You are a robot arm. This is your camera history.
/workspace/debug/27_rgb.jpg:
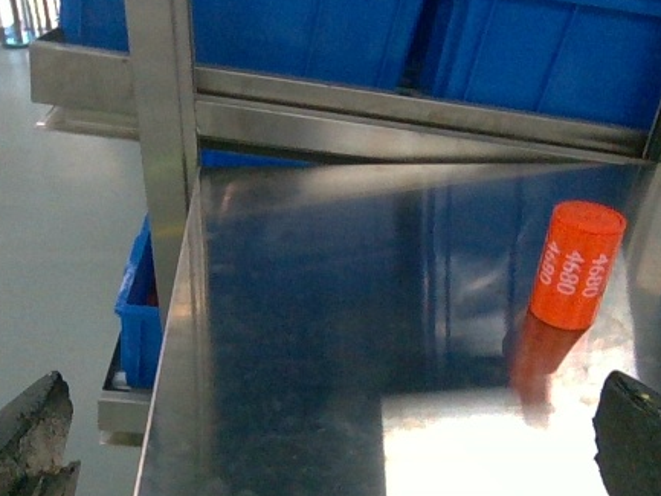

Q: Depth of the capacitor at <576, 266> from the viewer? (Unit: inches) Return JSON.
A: {"answer_in": 17.3}
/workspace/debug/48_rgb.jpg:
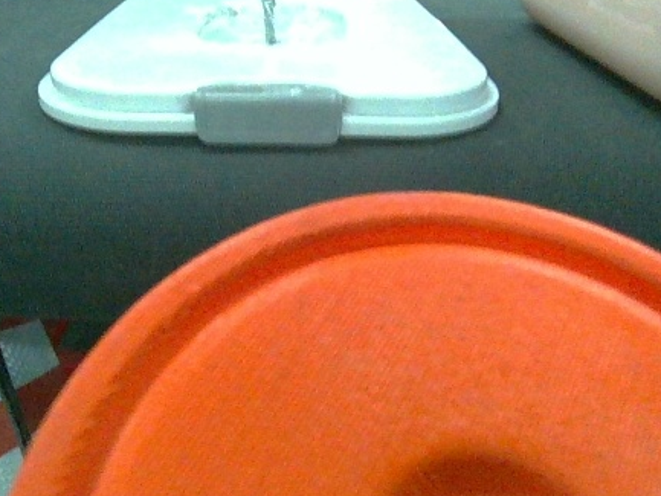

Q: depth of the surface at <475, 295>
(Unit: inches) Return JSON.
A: {"answer_in": 2.9}
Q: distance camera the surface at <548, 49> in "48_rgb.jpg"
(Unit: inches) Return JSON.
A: {"answer_in": 17.8}
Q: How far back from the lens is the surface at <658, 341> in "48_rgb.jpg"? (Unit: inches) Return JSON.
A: {"answer_in": 2.8}
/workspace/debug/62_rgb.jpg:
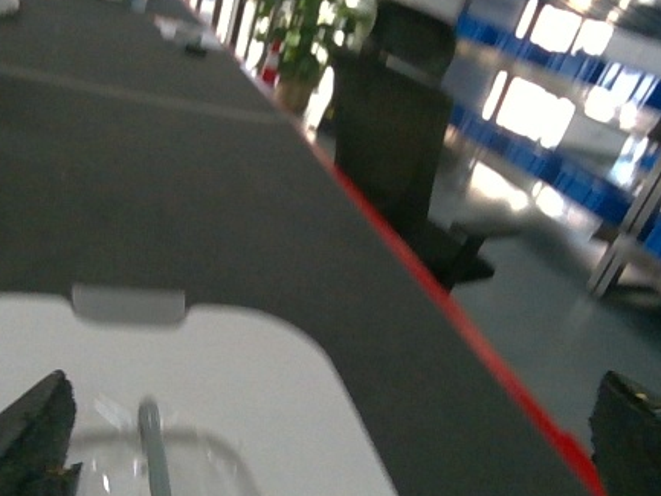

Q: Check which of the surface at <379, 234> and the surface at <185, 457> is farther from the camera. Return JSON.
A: {"answer": "surface at <379, 234>"}
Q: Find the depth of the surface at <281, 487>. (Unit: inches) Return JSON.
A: {"answer_in": 11.1}
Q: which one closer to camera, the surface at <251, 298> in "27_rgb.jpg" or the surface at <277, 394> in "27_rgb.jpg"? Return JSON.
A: {"answer": "surface at <277, 394> in \"27_rgb.jpg\""}
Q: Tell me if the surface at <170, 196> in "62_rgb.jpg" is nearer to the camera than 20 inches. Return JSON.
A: {"answer": false}
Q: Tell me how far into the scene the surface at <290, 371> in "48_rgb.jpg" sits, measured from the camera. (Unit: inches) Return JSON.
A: {"answer_in": 2.7}
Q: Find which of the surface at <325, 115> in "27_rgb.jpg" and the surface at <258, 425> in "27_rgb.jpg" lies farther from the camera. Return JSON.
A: {"answer": "surface at <325, 115> in \"27_rgb.jpg\""}
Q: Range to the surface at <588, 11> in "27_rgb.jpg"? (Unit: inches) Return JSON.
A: {"answer_in": 30.3}
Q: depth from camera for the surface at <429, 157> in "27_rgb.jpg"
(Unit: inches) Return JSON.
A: {"answer_in": 30.0}
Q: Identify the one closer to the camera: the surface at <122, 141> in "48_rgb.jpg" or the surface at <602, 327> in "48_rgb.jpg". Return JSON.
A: {"answer": "surface at <602, 327> in \"48_rgb.jpg\""}
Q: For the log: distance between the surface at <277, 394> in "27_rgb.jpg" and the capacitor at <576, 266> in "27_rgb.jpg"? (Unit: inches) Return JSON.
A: {"answer_in": 8.9}
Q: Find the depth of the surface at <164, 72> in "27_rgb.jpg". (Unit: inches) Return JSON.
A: {"answer_in": 25.8}
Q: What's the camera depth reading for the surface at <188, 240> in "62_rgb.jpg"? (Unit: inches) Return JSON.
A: {"answer_in": 33.4}
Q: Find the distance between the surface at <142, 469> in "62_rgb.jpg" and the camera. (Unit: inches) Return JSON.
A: {"answer_in": 10.3}
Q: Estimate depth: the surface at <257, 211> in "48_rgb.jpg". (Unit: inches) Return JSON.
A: {"answer_in": 10.1}
